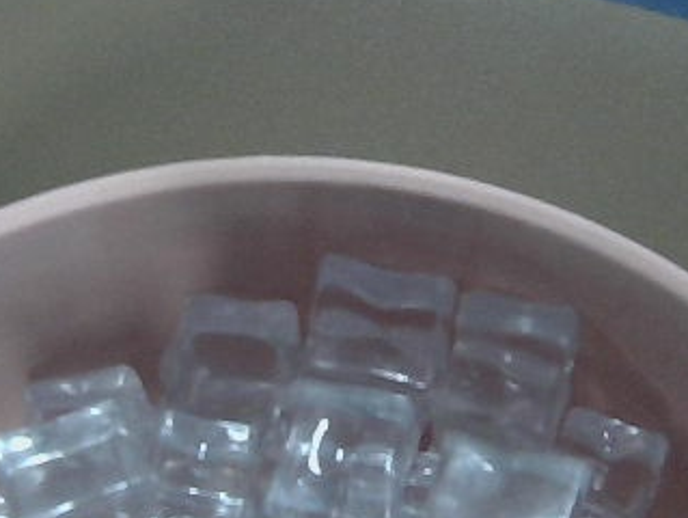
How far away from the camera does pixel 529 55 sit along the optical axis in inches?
9.09

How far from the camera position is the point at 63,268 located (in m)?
0.153

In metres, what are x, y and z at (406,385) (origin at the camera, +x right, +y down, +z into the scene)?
(0.011, 0.022, 0.173)

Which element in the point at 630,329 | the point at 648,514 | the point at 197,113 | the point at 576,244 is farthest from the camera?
the point at 197,113

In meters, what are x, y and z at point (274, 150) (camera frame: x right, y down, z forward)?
(-0.016, -0.025, 0.231)

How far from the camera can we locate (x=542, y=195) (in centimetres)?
23.1

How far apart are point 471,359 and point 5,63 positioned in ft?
0.432

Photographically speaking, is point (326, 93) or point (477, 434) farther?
point (326, 93)

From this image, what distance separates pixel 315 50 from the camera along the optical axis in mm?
231

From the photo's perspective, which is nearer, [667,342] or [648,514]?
[667,342]

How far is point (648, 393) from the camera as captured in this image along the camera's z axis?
0.171 metres

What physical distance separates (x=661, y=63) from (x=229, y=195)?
0.447ft

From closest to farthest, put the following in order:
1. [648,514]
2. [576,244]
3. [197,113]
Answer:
[576,244]
[648,514]
[197,113]

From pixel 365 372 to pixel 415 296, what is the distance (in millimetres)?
16

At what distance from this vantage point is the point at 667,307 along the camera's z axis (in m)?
0.139

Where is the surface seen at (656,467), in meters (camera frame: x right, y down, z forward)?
(0.056, 0.037, 0.179)

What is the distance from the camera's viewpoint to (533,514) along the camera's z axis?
171 millimetres

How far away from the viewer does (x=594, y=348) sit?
0.169 m

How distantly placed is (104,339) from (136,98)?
0.223 ft

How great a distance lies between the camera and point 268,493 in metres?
0.171

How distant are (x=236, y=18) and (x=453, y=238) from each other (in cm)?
10.6

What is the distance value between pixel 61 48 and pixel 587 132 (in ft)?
0.407

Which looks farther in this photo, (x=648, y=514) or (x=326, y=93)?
(x=326, y=93)
